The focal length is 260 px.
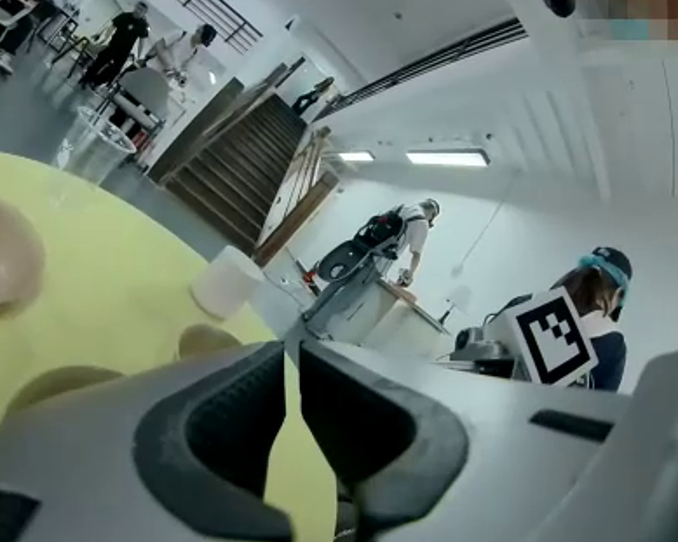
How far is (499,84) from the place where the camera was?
5.211 feet

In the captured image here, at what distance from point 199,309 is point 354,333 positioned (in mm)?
2271

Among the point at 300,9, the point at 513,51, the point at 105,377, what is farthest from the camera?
the point at 300,9

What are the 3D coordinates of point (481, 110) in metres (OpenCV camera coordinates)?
(1.423, -1.432, 2.114)

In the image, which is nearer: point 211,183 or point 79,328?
point 79,328

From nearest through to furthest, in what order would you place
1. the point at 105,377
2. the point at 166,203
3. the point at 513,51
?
the point at 105,377
the point at 513,51
the point at 166,203

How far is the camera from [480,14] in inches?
120.98

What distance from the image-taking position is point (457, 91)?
1.966 meters

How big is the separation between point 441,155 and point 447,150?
0.106 metres

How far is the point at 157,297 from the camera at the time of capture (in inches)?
11.81

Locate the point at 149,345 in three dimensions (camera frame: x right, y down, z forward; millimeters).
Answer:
(-192, 87, 233)

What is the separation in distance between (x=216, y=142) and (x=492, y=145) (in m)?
3.316

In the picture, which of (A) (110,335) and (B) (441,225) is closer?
(A) (110,335)

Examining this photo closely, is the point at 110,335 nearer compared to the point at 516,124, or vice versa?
the point at 110,335

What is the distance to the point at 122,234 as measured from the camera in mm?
319

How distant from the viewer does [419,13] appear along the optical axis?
3.706 meters

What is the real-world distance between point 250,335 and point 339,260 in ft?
6.279

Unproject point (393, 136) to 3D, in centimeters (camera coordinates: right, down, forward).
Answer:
(86.5, -195.5, 360.6)

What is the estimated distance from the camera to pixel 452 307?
213.9cm

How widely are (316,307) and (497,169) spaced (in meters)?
2.509

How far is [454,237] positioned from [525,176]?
0.993 m

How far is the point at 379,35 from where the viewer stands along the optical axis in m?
4.689

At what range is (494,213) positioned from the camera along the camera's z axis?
99.92 inches
